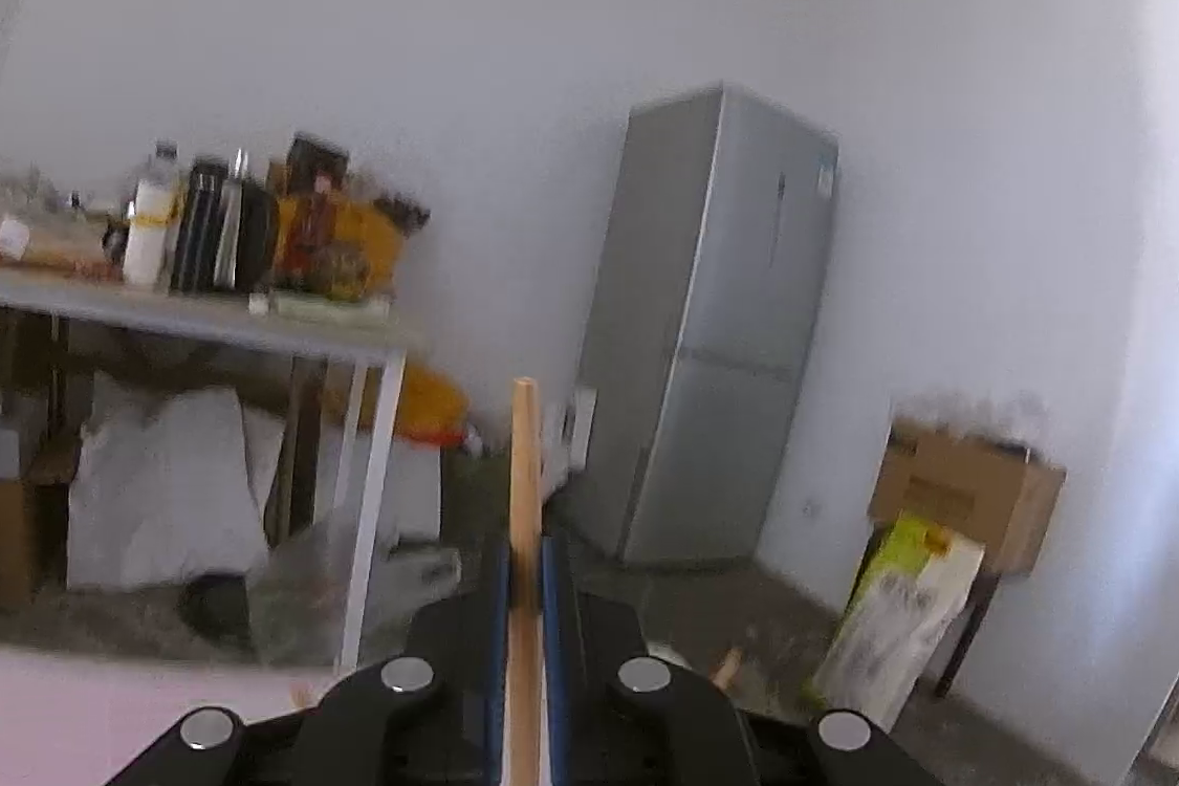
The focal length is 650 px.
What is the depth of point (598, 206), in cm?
238.7
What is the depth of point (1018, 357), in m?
1.44
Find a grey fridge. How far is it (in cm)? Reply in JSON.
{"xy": [703, 377], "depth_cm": 200.3}
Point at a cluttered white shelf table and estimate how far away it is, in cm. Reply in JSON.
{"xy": [158, 314], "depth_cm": 86.4}
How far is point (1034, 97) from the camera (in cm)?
136.6
